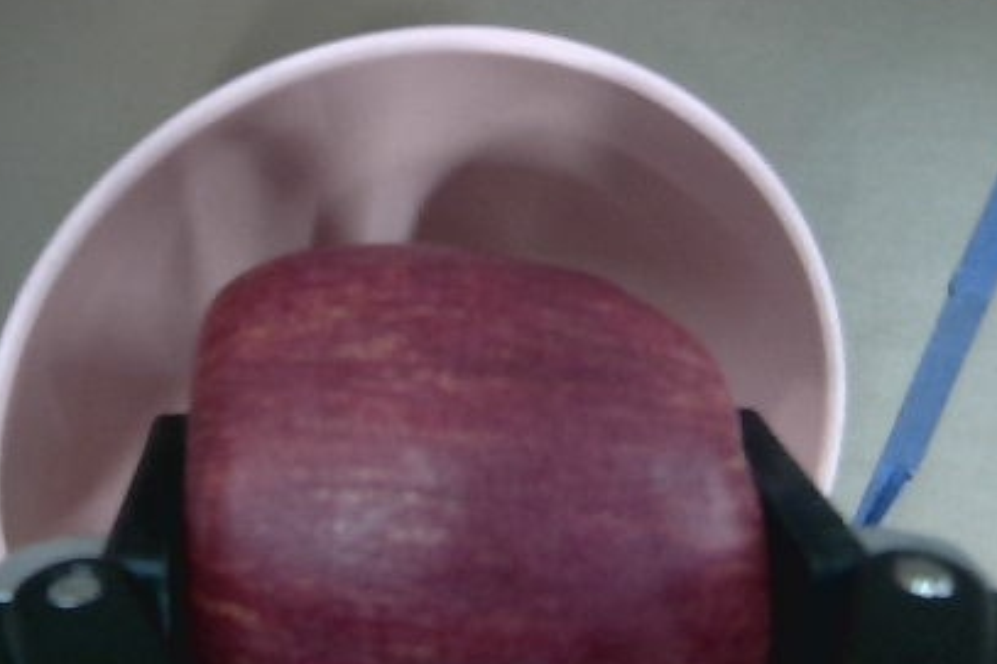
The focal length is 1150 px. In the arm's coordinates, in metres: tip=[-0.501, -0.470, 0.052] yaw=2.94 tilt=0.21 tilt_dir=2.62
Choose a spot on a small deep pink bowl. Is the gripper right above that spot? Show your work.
Small deep pink bowl: pixel (508, 140)
Where the gripper would land: (455, 474)
Error right in the image ≈ 0.021 m
Error up in the image ≈ 0.036 m
Image right, in the arm's axes = (cos(yaw), sin(yaw)) = (cos(2.94), sin(2.94)) = (-0.980, 0.200)
Image up, in the arm's axes = (-sin(yaw), cos(yaw)) = (-0.200, -0.980)
Move = error right × image right + error up × image up = 0.021 × (-0.980, 0.200) + 0.036 × (-0.200, -0.980) = (-0.028, -0.031) m
New position = tip + move = (-0.501, -0.470) + (-0.028, -0.031) = (-0.529, -0.501) m
Length of the move = √((-0.028)² + (-0.031)²) = 0.042 m
Lined up (within 0.02 m)? 0.042 ≥ 0.02, so no
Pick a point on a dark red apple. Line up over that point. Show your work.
Dark red apple: pixel (481, 545)
Where the gripper would land: (455, 474)
Error right in the image ≈ -0.007 m, ignoring height (the point only appears right of the landing spot because of the viewpoint)
Error up in the image ≈ 0.012 m, ignoring height (the point only appears below the landing spot because of the viewpoint)
Image right, in the arm's axes = (cos(yaw), sin(yaw)) = (cos(2.94), sin(2.94)) = (-0.980, 0.200)
Image up, in the arm's axes = (-sin(yaw), cos(yaw)) = (-0.200, -0.980)
Move = error right × image right + error up × image up = -0.007 × (-0.980, 0.200) + 0.012 × (-0.200, -0.980) = (0.004, -0.013) m
New position = tip + move = (-0.501, -0.470) + (0.004, -0.013) = (-0.497, -0.483) m
Length of the move = √(0.004² + (-0.013)²) = 0.014 m
Already lined up (within 0.02 m)? 0.014 < 0.02, so yes
